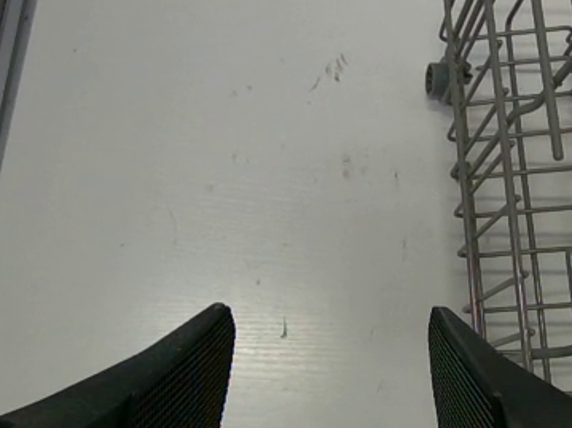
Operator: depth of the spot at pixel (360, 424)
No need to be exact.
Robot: 17 inches
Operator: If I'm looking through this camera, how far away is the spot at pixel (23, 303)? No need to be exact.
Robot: 18 inches
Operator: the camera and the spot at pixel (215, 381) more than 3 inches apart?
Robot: yes
